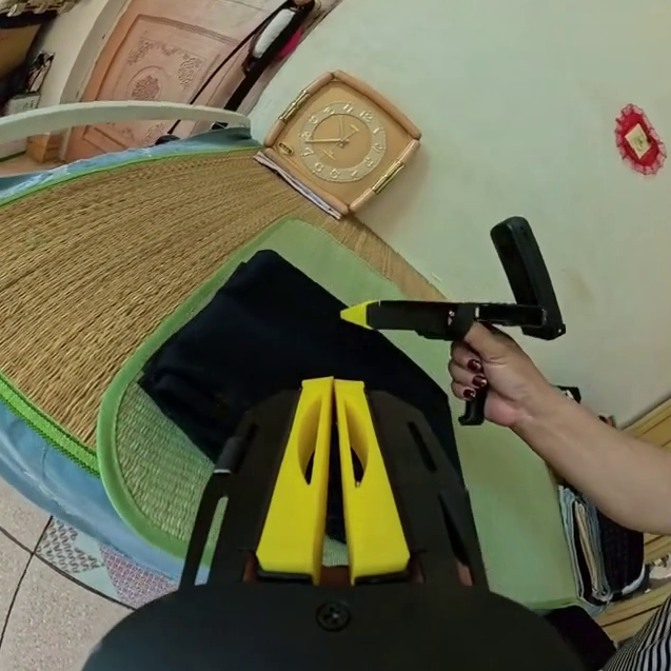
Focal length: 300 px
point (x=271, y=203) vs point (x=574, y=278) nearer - point (x=271, y=203)
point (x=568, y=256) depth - 43.6 inches
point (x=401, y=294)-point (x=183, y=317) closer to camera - point (x=183, y=317)
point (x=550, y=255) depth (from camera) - 44.5 inches
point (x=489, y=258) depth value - 47.7 inches
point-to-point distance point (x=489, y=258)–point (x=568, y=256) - 15.7 inches
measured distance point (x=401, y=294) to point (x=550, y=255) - 31.2 inches
